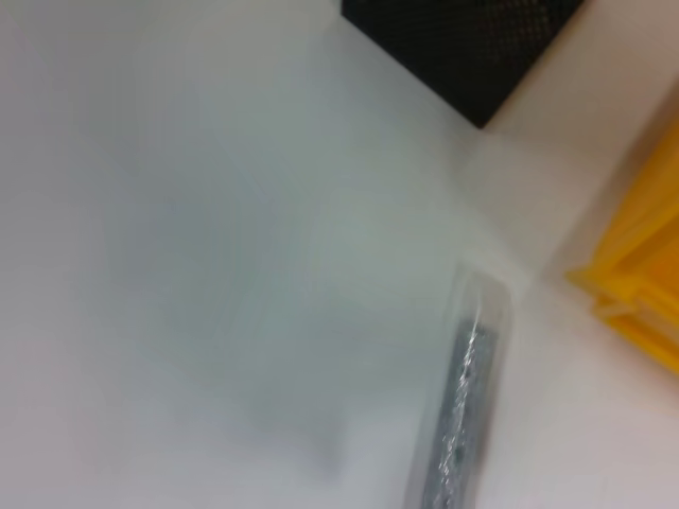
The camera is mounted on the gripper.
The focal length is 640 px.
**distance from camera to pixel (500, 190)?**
245 millimetres

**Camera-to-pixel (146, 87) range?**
243 millimetres

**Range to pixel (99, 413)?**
229 millimetres

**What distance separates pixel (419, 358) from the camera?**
236 millimetres

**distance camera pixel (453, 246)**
242 millimetres

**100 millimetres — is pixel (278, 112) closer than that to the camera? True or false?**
False

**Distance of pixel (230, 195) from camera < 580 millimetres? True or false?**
True

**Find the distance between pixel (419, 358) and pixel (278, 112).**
107 millimetres

